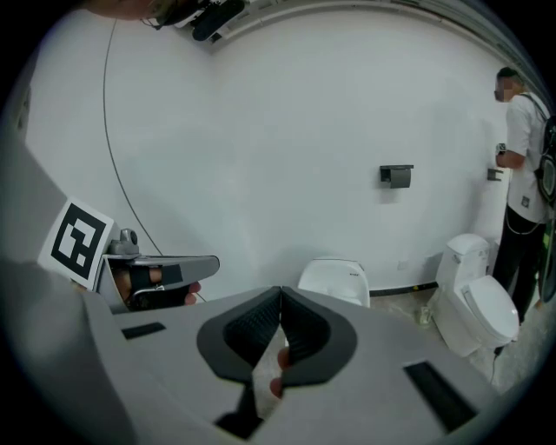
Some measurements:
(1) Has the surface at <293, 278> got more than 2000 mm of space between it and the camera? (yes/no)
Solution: No.
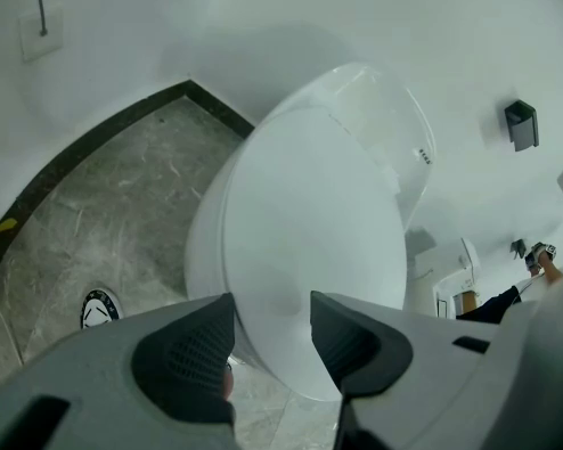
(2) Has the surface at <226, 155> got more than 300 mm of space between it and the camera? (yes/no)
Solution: Yes.
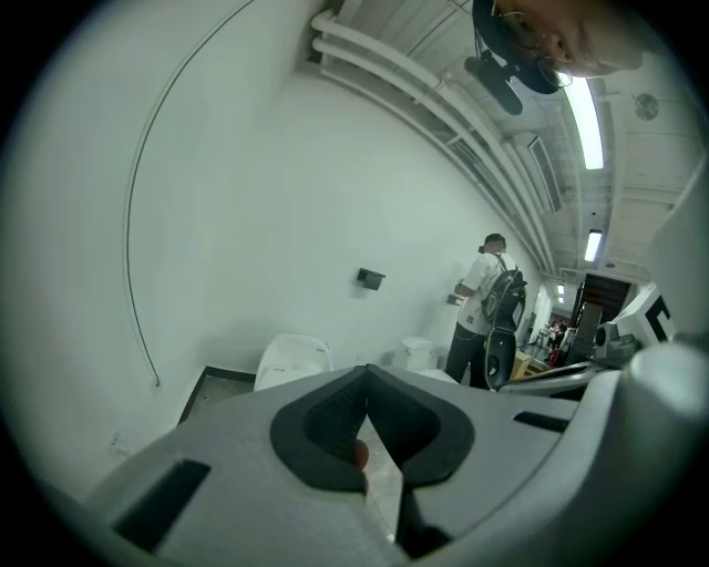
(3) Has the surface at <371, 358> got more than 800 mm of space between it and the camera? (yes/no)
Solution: Yes.
